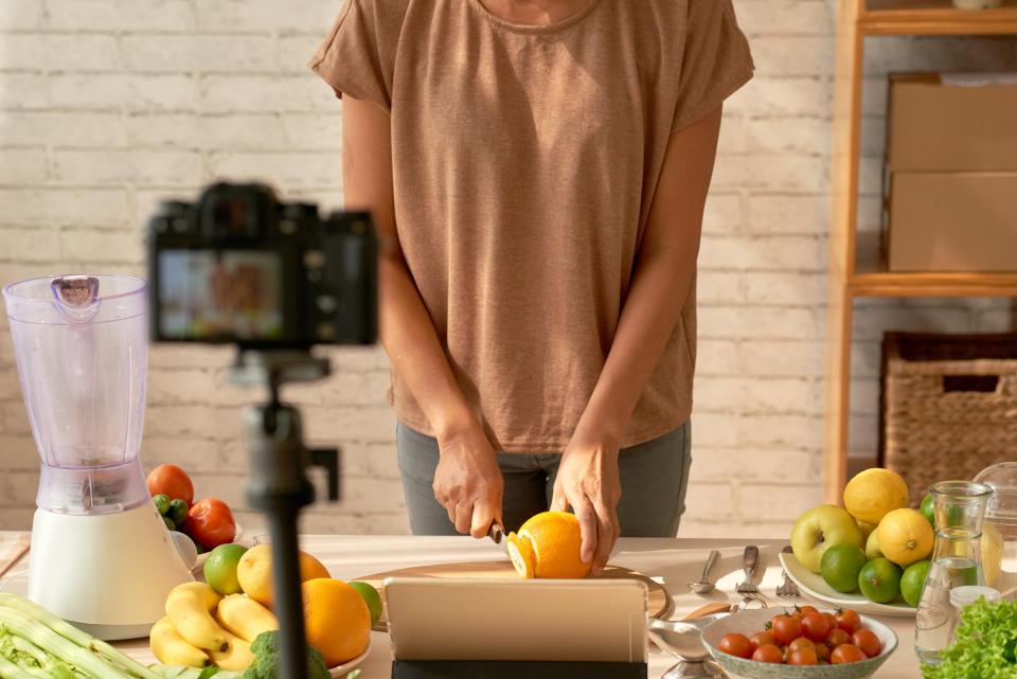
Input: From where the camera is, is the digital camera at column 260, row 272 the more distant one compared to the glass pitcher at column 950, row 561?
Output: no
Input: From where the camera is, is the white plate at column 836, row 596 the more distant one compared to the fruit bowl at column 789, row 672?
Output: yes
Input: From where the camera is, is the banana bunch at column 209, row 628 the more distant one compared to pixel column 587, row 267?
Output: no
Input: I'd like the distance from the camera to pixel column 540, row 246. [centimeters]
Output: It's roughly 233.8 cm from the lens.
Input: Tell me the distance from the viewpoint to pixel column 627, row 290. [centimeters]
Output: Roughly 238.8 cm.
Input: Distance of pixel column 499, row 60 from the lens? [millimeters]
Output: The camera is 2294 mm from pixel column 499, row 60.
